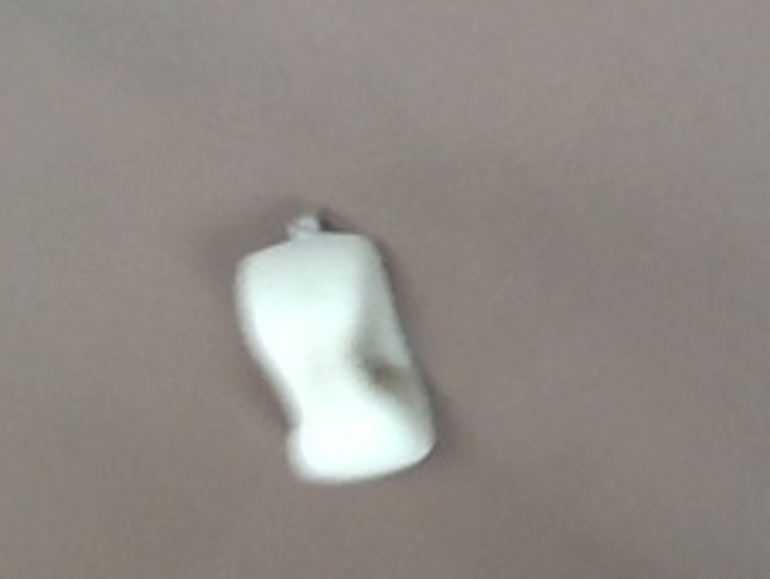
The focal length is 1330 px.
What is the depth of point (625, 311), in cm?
35.0
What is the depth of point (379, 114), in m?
0.34
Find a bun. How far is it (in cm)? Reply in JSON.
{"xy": [328, 352], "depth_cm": 33.6}
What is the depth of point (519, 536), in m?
0.37
